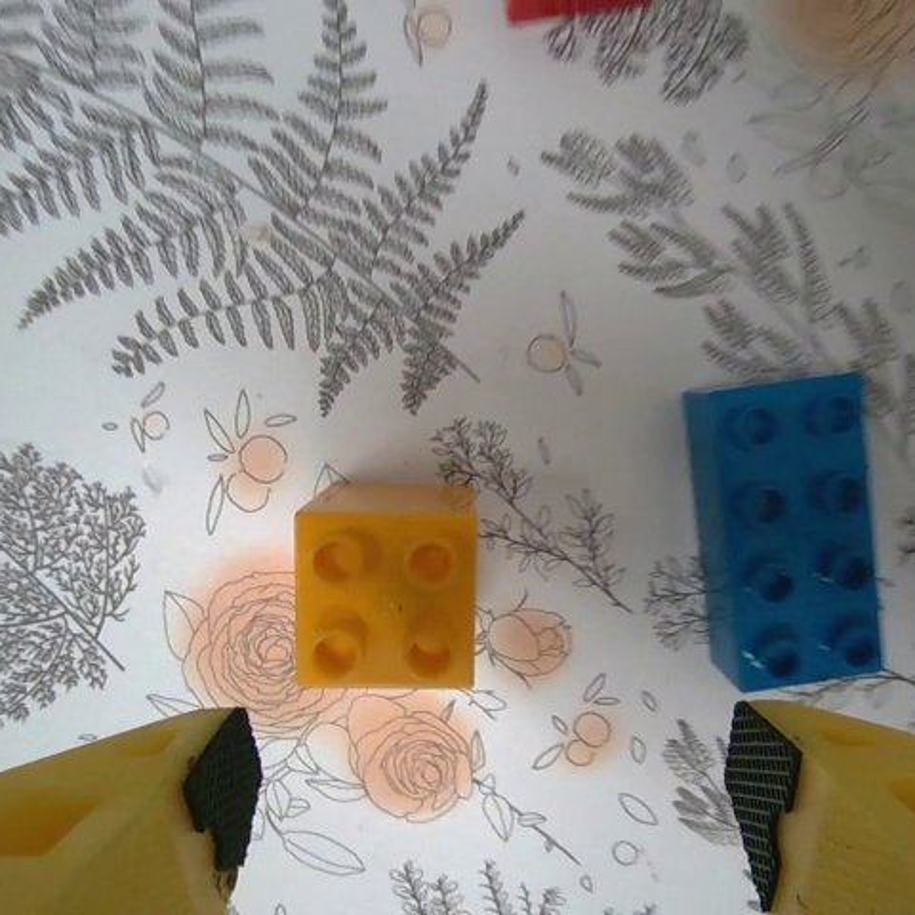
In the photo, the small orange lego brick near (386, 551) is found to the left of the gripper.
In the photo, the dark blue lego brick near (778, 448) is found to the right of the gripper.
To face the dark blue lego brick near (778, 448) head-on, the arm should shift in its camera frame up.
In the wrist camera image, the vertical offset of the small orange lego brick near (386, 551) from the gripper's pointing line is 0.4cm up.
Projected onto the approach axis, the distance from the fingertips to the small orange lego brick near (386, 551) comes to 3.9cm.
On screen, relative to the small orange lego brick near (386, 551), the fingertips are lower.
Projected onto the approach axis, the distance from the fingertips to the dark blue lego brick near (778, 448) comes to 6.6cm.
